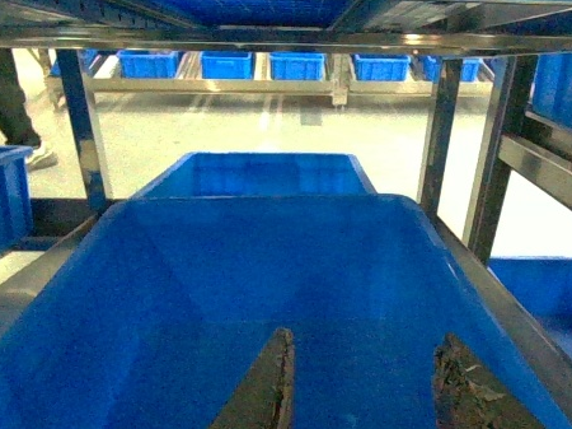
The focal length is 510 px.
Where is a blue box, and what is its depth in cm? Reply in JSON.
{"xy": [202, 175], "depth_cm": 99.3}
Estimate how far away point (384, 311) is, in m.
0.620
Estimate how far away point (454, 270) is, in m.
0.413
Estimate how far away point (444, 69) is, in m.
0.922
